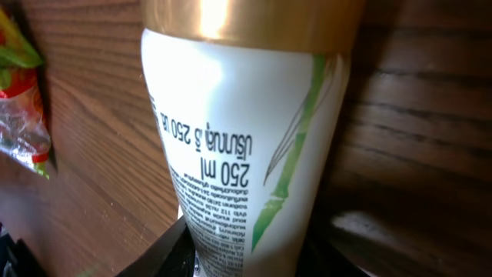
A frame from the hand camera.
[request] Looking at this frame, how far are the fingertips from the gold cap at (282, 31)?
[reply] About 2.9 in.
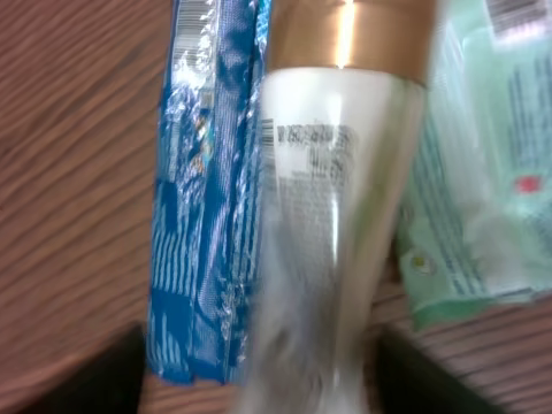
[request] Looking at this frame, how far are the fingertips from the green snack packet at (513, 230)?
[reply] About 3.5 in.
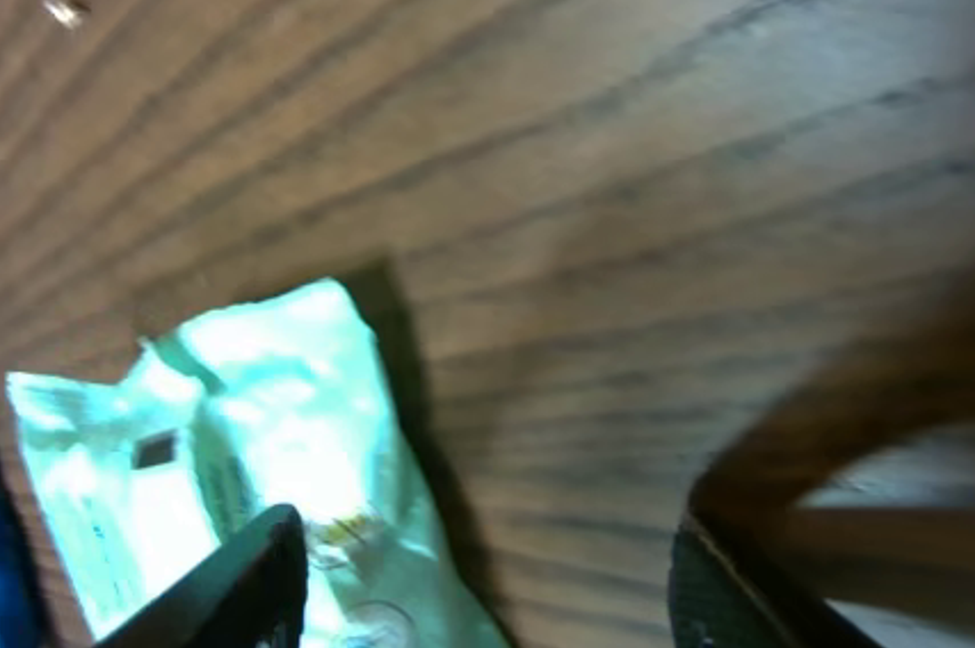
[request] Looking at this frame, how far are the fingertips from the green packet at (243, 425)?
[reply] About 2.1 in.
